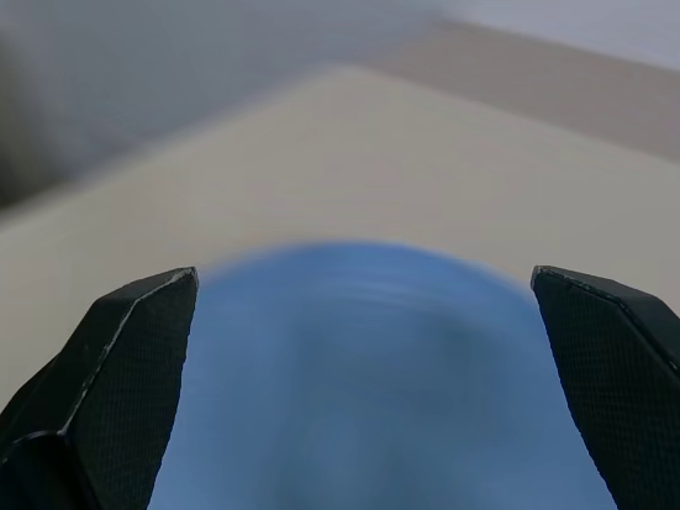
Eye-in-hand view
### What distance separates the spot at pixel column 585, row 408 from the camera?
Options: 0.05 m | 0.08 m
0.08 m

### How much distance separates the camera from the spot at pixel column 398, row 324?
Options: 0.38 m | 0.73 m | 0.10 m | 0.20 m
0.20 m

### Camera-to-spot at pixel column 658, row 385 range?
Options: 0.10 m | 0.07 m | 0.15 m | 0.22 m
0.07 m

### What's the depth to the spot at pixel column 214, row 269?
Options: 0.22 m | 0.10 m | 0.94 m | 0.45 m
0.22 m

